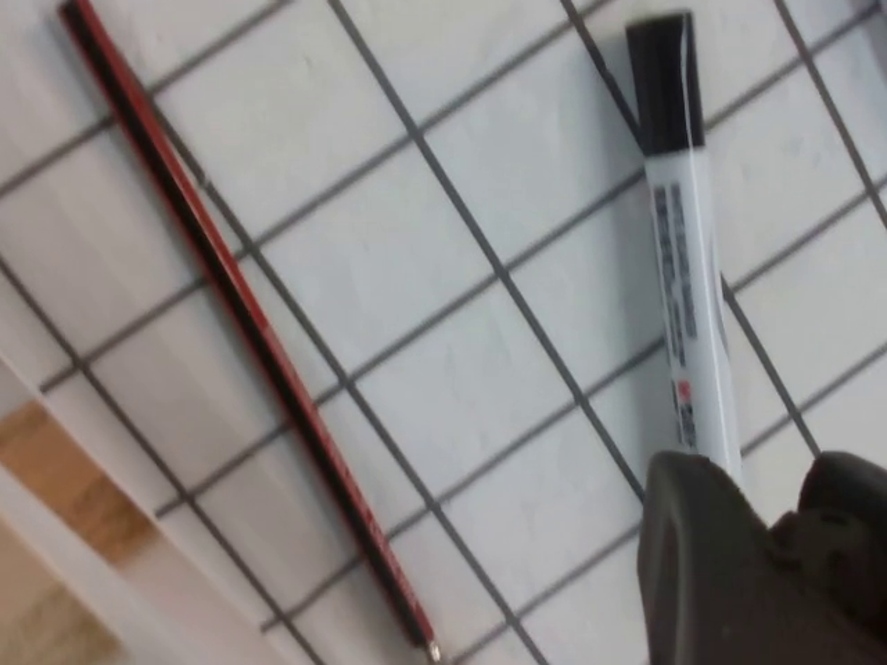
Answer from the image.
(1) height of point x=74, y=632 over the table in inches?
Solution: 1.8 inches
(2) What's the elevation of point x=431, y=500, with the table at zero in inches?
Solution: 0.0 inches
